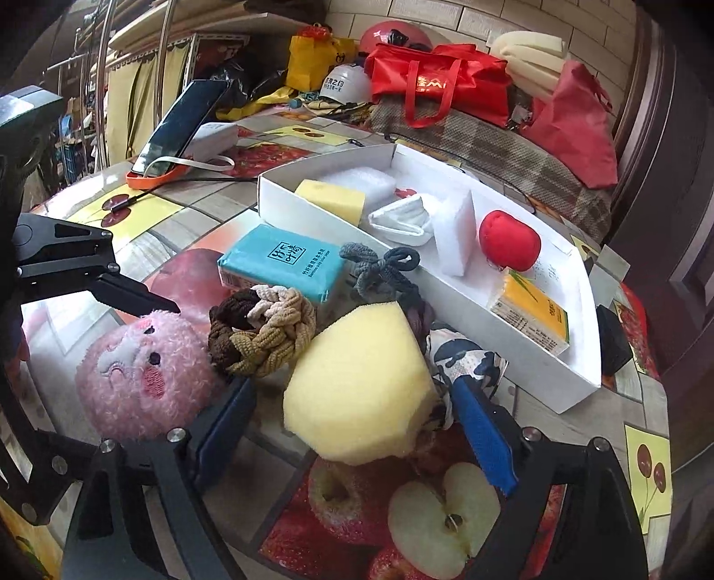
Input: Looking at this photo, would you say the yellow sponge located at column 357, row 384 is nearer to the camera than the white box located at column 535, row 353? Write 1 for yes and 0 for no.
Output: 1
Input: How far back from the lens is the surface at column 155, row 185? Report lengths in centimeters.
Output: 23.0 cm.
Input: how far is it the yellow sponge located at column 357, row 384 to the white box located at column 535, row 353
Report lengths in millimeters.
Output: 115 mm.
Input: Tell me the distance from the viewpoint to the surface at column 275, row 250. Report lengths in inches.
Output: 6.3 in.
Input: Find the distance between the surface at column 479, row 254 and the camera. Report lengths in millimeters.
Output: 254 mm.
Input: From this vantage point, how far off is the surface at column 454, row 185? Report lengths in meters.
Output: 0.331 m.
